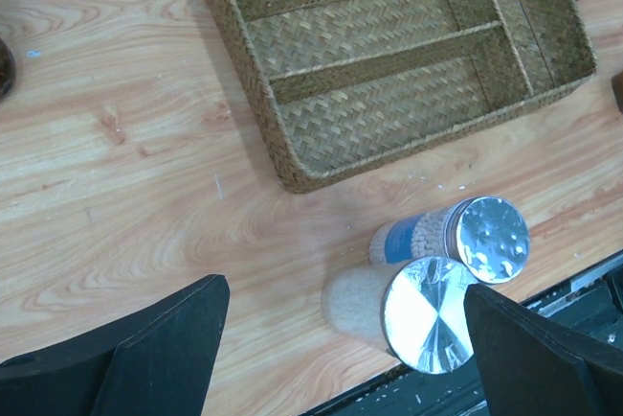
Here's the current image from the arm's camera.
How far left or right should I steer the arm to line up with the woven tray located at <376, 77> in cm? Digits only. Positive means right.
2.5
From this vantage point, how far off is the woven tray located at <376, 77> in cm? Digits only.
40.9
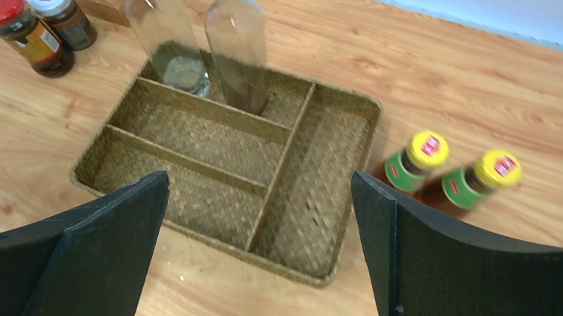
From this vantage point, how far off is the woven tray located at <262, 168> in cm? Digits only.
46.5
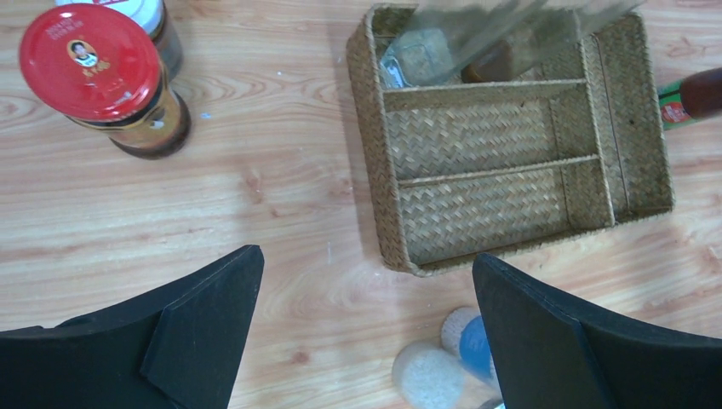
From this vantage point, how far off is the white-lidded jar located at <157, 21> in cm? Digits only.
25.9
